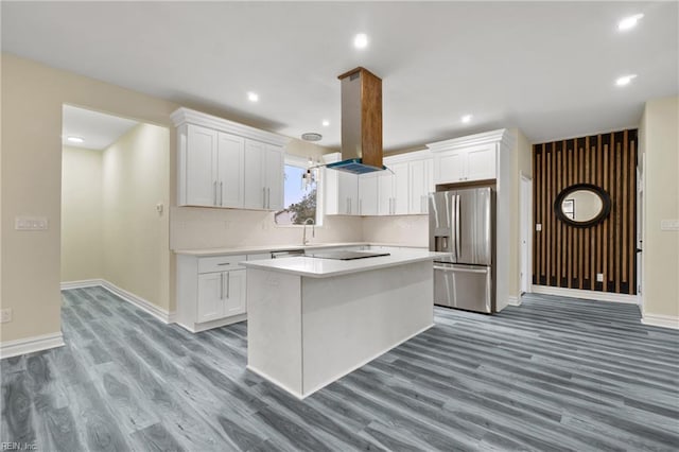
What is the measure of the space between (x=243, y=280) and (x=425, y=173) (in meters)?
3.45

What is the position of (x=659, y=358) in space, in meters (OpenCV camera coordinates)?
(2.95, 1.22, 2.97)

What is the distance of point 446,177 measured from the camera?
199 inches

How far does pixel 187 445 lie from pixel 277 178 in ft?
11.7

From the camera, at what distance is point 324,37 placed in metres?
2.62

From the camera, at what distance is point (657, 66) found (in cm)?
309

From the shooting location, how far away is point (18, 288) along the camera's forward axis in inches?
117

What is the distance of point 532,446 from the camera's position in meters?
1.78

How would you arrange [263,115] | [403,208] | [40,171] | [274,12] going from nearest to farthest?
[274,12] < [40,171] < [263,115] < [403,208]

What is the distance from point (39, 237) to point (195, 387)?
2.23 metres

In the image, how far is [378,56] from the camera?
291 cm

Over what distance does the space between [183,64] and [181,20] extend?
709 mm

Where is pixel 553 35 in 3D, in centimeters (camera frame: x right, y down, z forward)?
(172, -153, 259)

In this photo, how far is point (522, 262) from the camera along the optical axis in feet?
19.4

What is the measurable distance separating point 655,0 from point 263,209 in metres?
4.28

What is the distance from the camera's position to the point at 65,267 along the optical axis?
5949mm

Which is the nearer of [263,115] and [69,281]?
[263,115]

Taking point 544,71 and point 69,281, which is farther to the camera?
point 69,281

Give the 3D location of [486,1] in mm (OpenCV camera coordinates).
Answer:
(1007, -1538, 2209)

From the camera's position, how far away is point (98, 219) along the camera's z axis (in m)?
6.32

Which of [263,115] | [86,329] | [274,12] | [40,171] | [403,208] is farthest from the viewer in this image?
[403,208]

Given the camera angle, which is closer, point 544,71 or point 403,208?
point 544,71

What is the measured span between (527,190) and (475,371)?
14.3 ft
